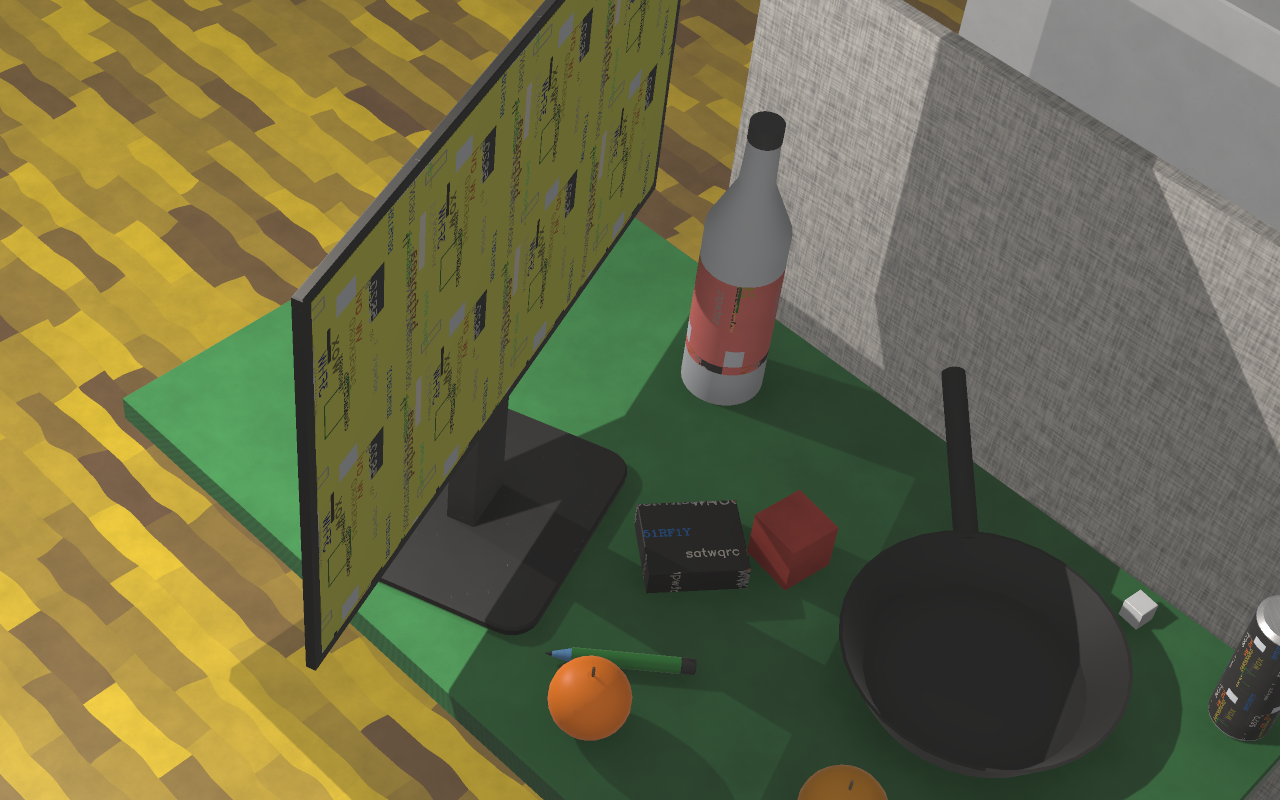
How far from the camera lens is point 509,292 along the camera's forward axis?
1538 mm

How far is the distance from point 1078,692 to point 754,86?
91.6 centimetres

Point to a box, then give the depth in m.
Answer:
(691, 546), 1.709 m

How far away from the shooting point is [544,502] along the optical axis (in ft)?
5.736

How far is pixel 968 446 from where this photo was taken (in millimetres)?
1774

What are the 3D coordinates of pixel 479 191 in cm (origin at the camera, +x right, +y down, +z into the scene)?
(-10.9, -14.2, 139.0)

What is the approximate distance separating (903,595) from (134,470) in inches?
59.02

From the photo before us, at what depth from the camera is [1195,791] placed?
5.327 feet

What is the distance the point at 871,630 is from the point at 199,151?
1994 millimetres

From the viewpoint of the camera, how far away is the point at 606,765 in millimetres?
1587

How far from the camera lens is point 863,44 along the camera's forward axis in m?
2.172

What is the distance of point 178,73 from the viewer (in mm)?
3490

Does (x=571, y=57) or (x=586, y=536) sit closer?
(x=571, y=57)

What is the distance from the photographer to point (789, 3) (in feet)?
7.285

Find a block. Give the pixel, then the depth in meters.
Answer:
(1138,609), 1.718 meters

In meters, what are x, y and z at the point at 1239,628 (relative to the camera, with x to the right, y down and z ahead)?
(0.650, 0.248, 2.209)

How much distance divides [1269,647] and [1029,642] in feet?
0.678

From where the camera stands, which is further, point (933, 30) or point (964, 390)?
point (933, 30)

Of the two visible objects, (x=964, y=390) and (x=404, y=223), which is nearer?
(x=404, y=223)
